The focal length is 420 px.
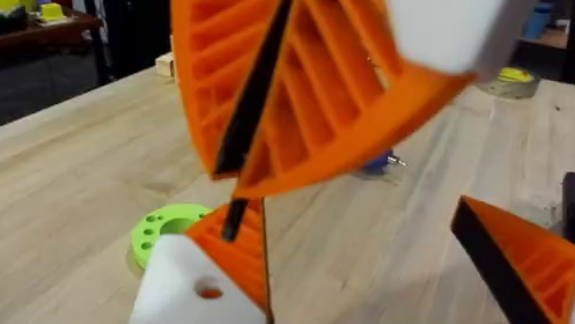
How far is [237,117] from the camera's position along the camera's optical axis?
0.413 feet

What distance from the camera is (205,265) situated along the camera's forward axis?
0.135m

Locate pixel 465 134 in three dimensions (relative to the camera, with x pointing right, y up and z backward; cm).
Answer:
(26.2, 3.9, -64.0)

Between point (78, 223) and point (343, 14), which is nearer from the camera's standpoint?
point (343, 14)

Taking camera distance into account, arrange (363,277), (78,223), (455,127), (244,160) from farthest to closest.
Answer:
(455,127)
(78,223)
(363,277)
(244,160)

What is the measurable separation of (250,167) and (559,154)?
0.617m

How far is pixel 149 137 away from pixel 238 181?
485 millimetres

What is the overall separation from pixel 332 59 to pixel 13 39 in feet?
4.869

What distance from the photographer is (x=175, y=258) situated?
0.126 metres

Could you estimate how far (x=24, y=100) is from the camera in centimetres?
261.5

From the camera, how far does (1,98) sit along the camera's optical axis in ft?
8.575

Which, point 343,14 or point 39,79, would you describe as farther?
point 39,79

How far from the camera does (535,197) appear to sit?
51.1cm

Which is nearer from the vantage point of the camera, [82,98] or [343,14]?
[343,14]

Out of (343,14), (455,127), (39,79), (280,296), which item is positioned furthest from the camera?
(39,79)

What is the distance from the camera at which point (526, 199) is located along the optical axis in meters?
0.505

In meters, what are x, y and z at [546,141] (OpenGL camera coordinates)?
(0.375, 0.029, -0.637)

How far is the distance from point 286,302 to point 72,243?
0.699ft

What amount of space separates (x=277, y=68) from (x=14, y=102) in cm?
302.0

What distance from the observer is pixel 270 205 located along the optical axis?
46.3 cm

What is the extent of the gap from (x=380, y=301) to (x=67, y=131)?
47.0 cm

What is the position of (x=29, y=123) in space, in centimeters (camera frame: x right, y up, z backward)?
(-37.4, 5.6, -59.2)

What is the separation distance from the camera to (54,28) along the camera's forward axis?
136.9cm
